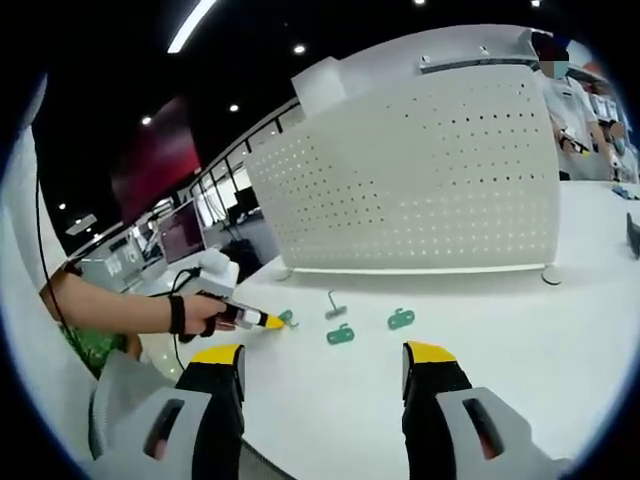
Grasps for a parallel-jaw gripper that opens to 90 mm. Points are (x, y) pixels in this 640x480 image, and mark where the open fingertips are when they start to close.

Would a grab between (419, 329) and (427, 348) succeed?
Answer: No

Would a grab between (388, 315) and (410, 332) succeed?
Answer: Yes

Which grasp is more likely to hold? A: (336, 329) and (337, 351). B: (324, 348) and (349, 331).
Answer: A

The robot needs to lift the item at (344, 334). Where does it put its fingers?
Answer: [[317, 342], [365, 333]]

